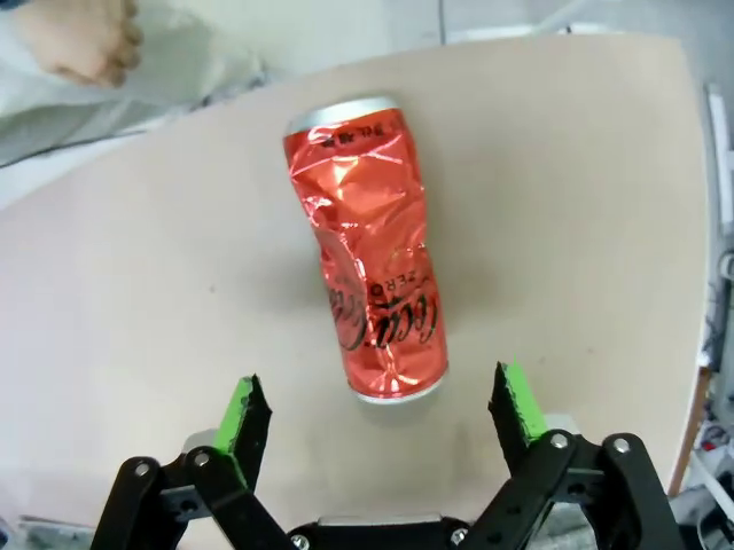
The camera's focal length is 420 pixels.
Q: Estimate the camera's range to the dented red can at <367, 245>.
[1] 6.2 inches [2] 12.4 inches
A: 1
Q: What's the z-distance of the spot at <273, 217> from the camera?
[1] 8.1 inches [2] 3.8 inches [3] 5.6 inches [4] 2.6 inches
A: 1
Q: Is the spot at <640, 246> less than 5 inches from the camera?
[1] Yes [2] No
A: 2
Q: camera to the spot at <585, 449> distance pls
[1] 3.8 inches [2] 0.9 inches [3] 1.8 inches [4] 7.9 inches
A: 1
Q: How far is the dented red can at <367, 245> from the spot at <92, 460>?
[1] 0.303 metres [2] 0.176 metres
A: 1
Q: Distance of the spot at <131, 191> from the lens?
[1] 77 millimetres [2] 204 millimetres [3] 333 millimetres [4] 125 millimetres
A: 2
